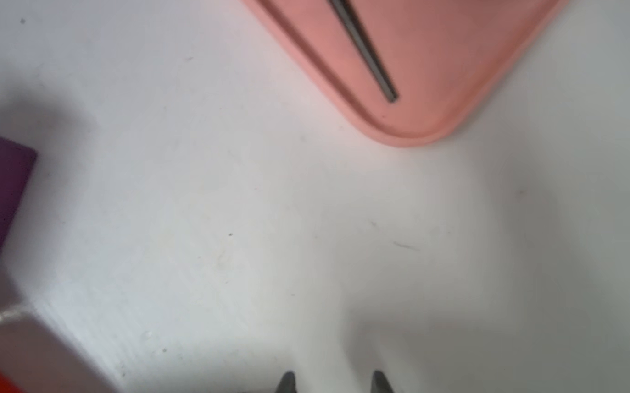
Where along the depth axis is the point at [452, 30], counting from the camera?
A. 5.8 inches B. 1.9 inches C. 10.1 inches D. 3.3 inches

A. 5.8 inches

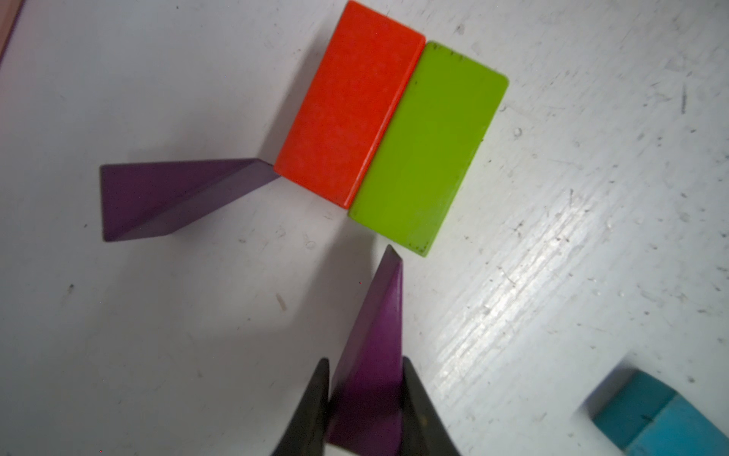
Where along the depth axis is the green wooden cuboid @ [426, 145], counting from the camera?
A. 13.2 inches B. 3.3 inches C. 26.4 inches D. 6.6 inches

B. 3.3 inches

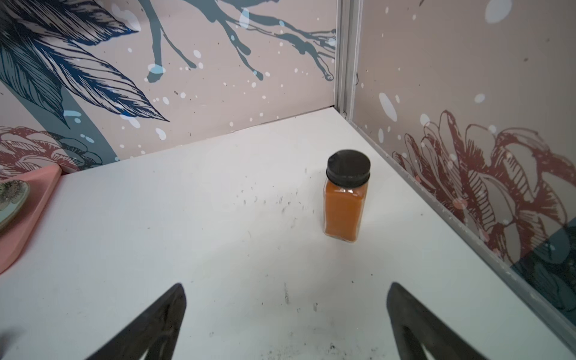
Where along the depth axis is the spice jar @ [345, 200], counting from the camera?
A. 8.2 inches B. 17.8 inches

A. 8.2 inches

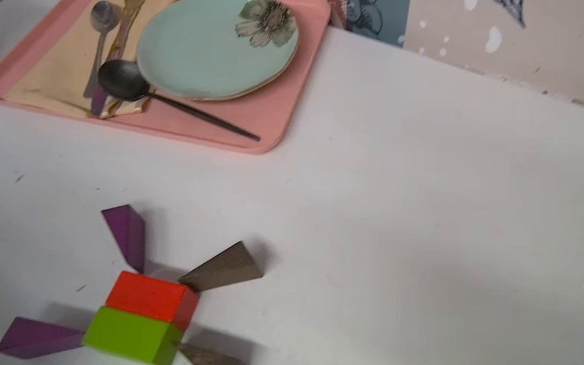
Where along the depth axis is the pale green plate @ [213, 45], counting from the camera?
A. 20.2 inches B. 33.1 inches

A. 20.2 inches

